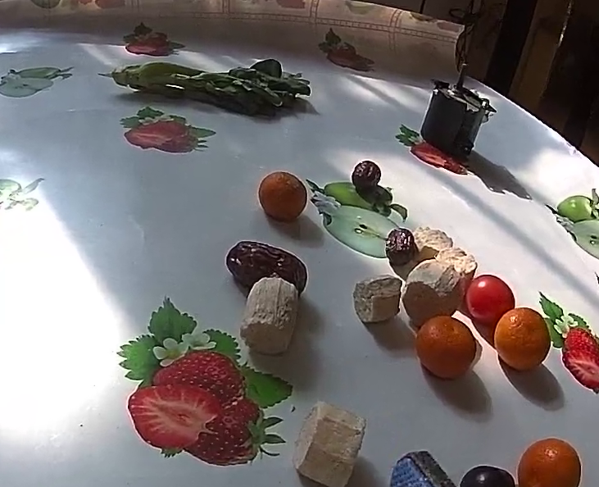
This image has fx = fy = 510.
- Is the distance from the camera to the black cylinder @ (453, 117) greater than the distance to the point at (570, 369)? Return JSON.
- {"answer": true}
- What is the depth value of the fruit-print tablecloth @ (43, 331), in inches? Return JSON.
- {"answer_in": 8.6}
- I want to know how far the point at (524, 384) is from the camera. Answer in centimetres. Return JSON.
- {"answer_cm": 27.0}
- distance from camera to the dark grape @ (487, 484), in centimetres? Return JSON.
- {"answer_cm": 19.0}
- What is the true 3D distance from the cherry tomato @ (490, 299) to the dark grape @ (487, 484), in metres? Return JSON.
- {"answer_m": 0.124}
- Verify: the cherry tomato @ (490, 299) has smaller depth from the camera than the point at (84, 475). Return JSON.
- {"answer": false}
